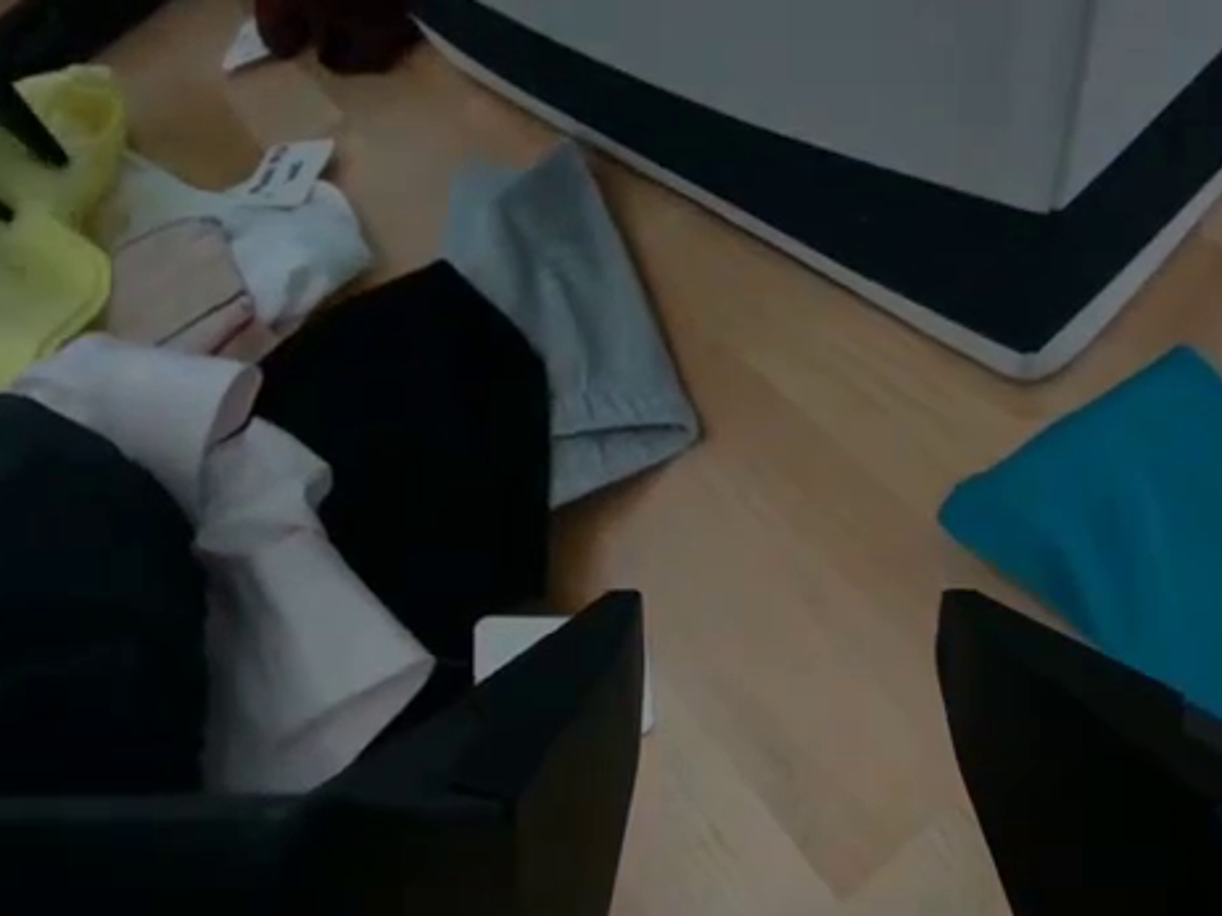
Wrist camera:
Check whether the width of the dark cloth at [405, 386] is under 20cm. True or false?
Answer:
True
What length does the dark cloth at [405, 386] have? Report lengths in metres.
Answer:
0.115
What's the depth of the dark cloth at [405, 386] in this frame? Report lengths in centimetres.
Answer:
27.1
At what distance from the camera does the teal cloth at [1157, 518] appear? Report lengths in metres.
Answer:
0.209
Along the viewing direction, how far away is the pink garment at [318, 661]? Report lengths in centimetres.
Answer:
23.0
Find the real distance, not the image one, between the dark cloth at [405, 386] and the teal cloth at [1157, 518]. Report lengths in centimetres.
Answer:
21.9
